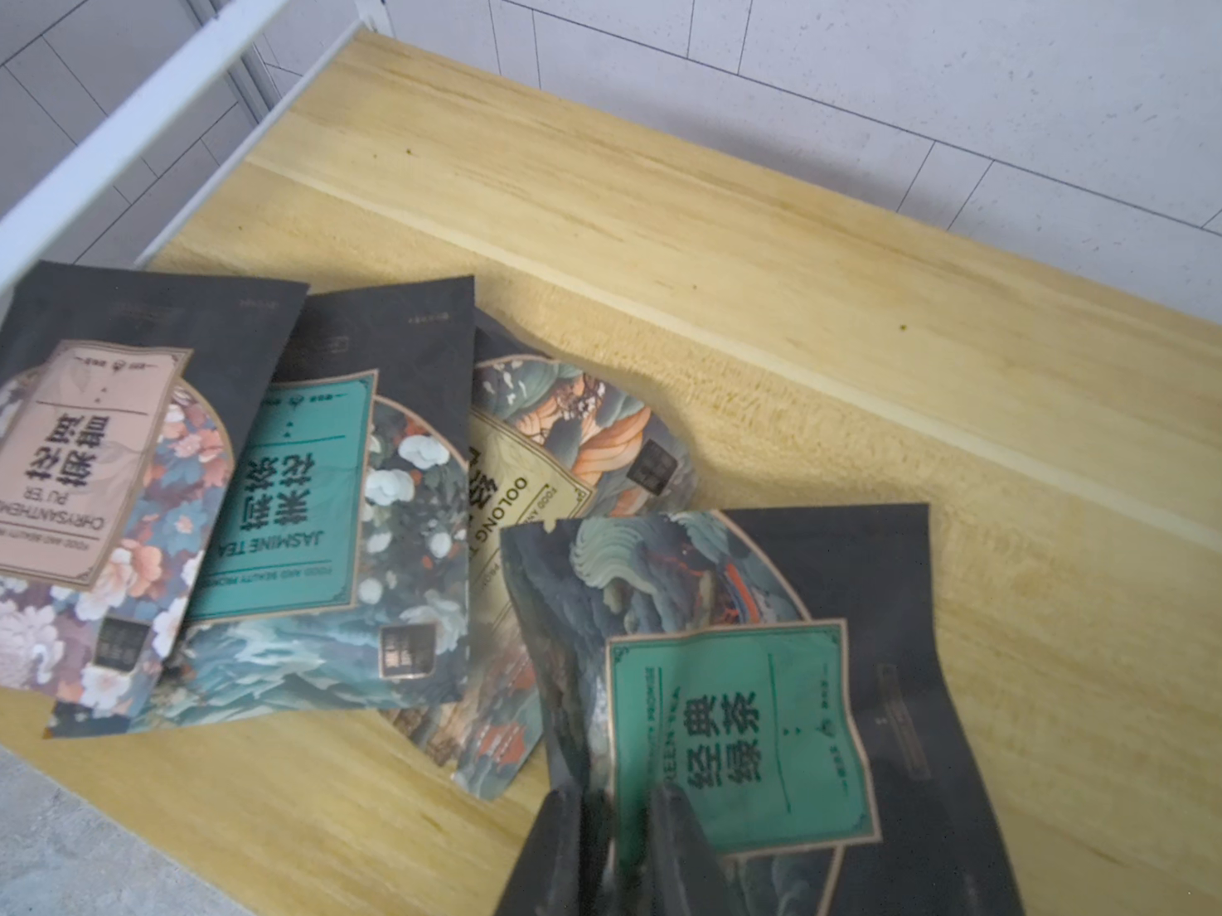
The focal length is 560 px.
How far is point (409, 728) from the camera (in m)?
0.10
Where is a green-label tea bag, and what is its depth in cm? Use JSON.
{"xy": [733, 638], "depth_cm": 10.3}
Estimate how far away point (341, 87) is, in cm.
16.8
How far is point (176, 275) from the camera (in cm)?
13.3
